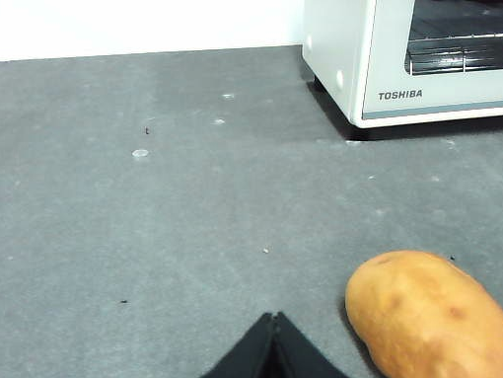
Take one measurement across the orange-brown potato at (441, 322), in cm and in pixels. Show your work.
True size ≈ 6.2 cm
Edge pixels: (384, 373), (482, 287)
Apparent size = sqrt((482 - 384)^2 + (373 - 287)^2) = 130 px
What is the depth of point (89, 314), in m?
0.267
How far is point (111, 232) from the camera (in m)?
0.329
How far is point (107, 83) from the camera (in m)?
0.571
